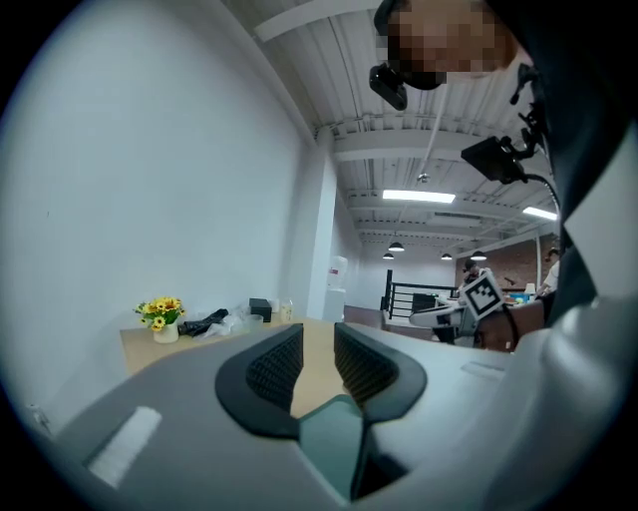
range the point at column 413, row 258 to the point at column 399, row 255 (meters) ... 0.47
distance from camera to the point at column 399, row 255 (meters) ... 4.55
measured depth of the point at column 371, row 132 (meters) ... 1.68
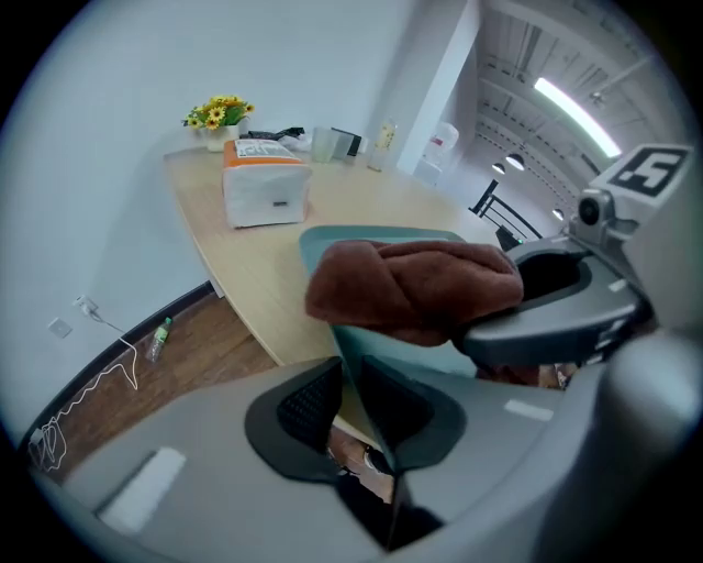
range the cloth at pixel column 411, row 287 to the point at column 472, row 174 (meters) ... 5.48
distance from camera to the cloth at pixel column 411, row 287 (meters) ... 0.08
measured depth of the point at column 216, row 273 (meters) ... 0.13
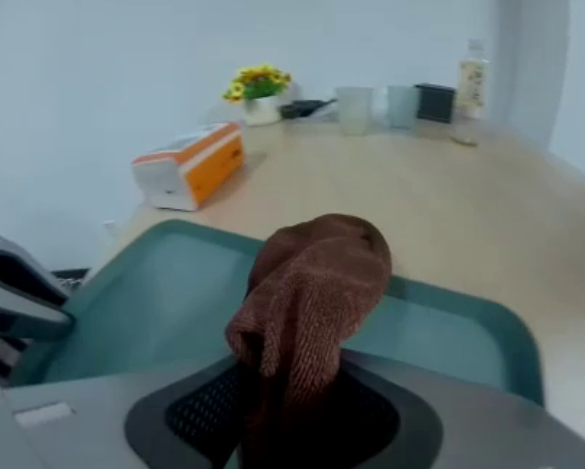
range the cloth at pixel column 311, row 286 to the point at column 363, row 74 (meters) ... 0.85
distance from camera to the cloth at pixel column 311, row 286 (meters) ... 0.09
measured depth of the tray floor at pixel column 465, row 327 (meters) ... 0.12
